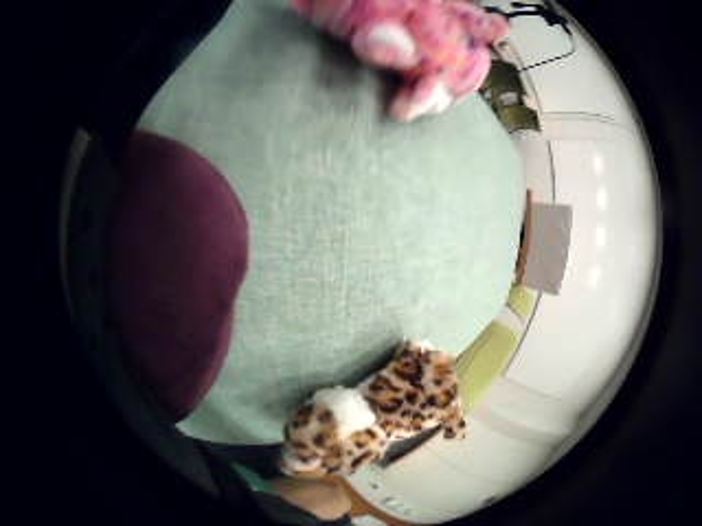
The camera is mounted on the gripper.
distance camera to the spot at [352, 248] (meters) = 0.092
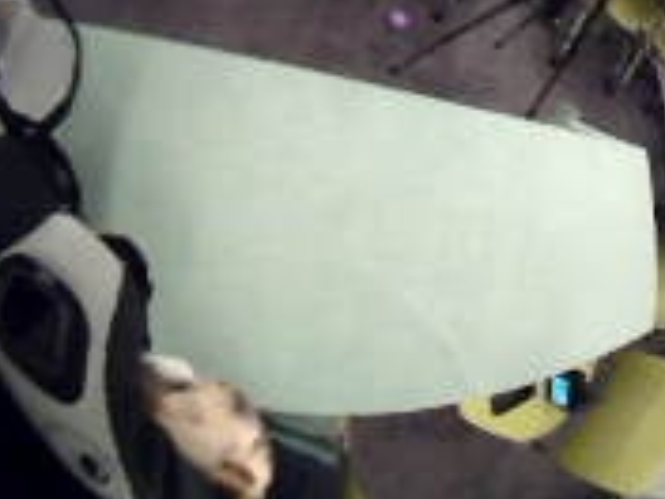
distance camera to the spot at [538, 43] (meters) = 1.064
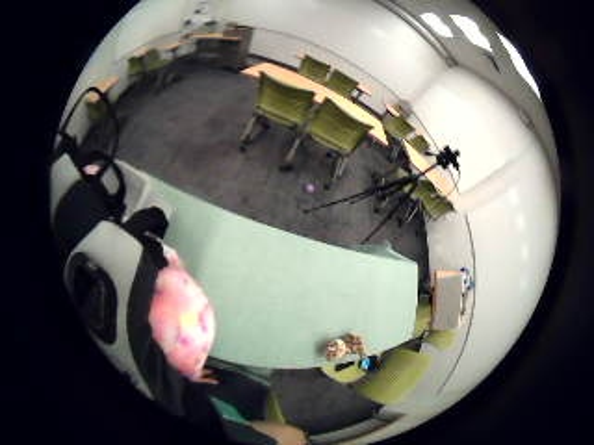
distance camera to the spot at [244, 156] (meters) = 1.402
